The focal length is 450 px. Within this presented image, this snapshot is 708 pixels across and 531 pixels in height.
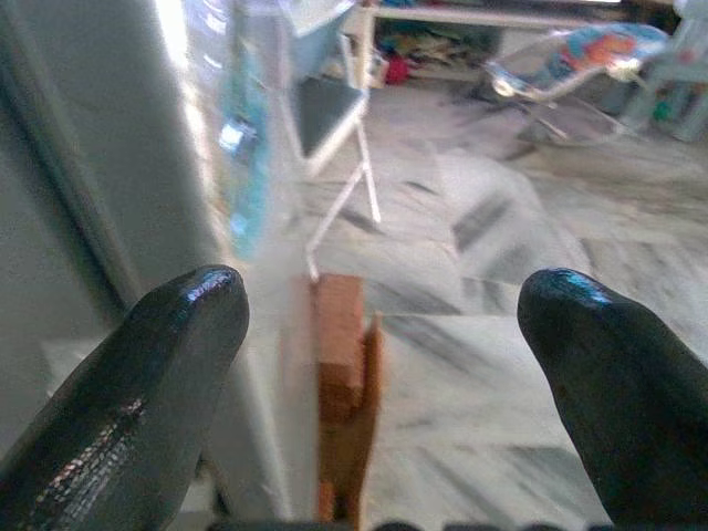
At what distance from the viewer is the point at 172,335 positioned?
0.069 meters

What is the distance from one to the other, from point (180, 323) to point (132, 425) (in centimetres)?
1.8

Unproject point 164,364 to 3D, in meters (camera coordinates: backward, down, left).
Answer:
(-0.065, 0.014, 0.028)

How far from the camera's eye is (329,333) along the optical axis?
0.788 metres

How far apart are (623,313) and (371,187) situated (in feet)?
3.962

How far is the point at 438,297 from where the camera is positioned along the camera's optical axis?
1122 mm

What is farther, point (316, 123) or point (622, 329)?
point (316, 123)

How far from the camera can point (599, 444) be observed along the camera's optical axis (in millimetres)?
75

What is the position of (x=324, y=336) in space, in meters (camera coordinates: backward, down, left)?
(-0.781, 0.121, 0.054)

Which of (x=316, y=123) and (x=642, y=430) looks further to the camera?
(x=316, y=123)

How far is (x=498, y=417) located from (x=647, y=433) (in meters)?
0.905

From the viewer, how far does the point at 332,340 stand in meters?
0.777

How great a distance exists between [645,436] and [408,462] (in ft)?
2.731

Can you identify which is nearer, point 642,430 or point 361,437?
point 642,430

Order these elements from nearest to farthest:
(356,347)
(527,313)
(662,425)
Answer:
(662,425), (527,313), (356,347)

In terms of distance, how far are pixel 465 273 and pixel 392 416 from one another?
463 mm

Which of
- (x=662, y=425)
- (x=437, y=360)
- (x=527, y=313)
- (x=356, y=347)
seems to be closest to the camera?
(x=662, y=425)

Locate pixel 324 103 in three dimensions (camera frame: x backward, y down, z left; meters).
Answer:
(-0.982, -0.357, 0.069)

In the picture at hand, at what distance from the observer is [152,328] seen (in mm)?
69

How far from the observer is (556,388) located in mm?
90

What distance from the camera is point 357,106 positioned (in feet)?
3.316

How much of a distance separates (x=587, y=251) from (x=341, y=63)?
0.853 metres

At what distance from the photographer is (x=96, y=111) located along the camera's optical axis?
12.1 centimetres
